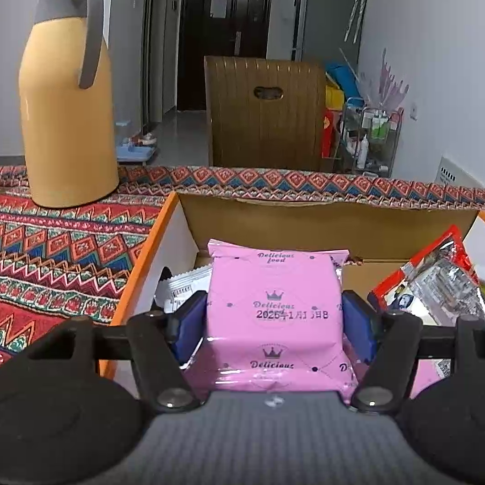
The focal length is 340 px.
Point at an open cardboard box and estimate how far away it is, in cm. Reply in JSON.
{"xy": [327, 224], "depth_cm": 32.7}
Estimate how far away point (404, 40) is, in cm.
177.6
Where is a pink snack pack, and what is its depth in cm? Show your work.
Position in the image: (275, 313)
Edges: (206, 314), (342, 324)
Span in the image = √((342 - 206)² + (324 - 314)²) = 136 px
Actual span ≈ 5.6 cm
Distance from the camera = focal length · actual span / span in the image = 340 · 5.6 / 136 = 14.0 cm
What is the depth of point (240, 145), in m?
1.021
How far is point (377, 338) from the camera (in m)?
0.102
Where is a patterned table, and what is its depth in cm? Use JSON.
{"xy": [30, 247], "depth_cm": 30.7}
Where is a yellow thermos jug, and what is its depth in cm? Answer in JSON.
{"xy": [64, 100], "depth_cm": 33.7}
